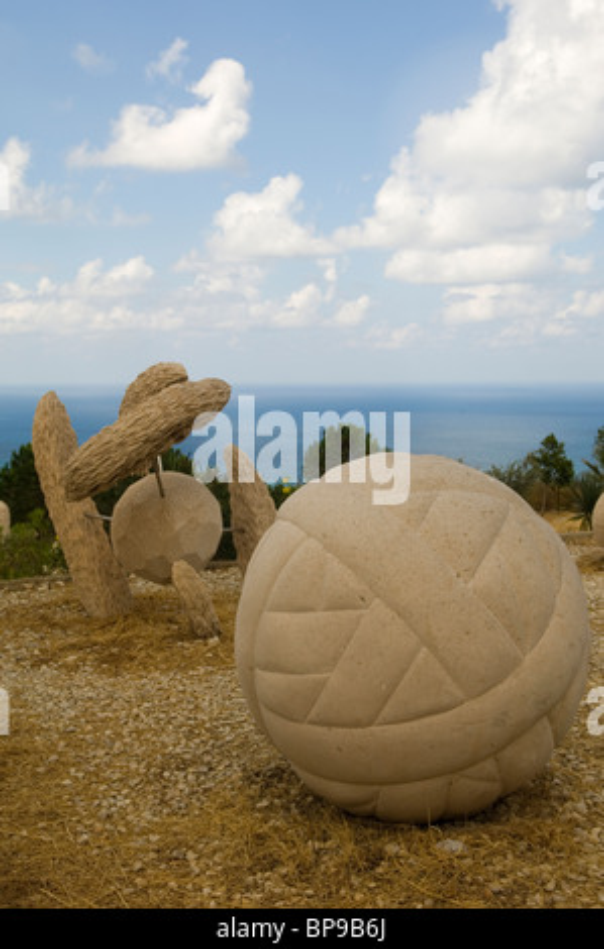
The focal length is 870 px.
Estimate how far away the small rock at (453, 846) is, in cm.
433.0
